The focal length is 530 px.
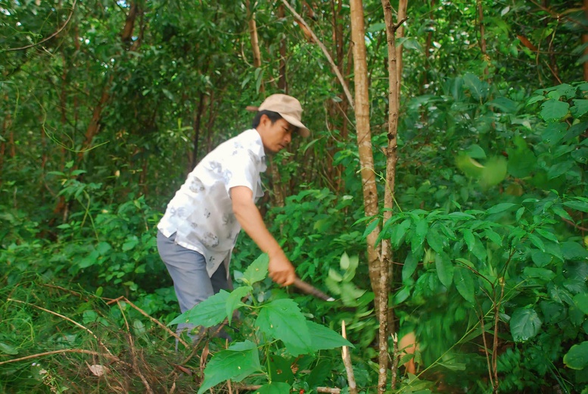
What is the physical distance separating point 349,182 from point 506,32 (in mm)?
1331

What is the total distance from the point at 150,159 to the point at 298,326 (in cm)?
459

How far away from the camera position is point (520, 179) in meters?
2.36

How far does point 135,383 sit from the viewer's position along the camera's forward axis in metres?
1.77

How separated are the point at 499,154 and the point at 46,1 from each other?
12.5 ft

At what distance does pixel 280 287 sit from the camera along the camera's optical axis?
2615mm

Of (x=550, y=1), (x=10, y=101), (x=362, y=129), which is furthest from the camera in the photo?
(x=10, y=101)

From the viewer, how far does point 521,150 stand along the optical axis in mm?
2135

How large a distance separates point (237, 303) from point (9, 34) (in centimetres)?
324

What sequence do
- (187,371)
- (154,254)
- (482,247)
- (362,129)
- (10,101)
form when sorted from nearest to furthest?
(482,247) → (187,371) → (362,129) → (154,254) → (10,101)

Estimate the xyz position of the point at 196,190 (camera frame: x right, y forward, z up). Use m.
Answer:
(-0.48, 2.60, 0.03)

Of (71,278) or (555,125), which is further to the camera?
(71,278)

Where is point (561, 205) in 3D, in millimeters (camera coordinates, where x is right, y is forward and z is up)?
(877, 1722, -28)

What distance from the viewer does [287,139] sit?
273 centimetres

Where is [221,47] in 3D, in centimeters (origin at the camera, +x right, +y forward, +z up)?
(-72, 522, 148)

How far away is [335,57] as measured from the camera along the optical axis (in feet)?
14.2

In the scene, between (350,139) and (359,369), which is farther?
(350,139)

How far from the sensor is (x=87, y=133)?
533cm

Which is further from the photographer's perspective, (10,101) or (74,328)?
(10,101)

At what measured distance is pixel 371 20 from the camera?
439 centimetres

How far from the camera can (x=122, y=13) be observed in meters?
5.92

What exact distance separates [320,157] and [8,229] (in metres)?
2.58

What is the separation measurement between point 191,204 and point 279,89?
2.25 metres
